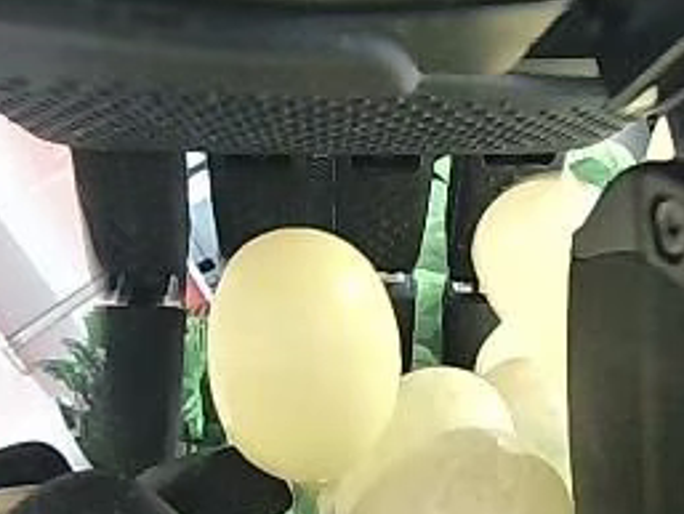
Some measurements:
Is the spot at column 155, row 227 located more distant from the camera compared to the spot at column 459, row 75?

yes

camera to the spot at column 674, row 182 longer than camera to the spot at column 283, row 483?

no

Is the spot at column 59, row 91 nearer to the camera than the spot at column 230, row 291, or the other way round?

the spot at column 59, row 91

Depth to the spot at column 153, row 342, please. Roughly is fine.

around 142 millimetres

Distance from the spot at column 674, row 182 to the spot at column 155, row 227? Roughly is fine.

around 87 millimetres

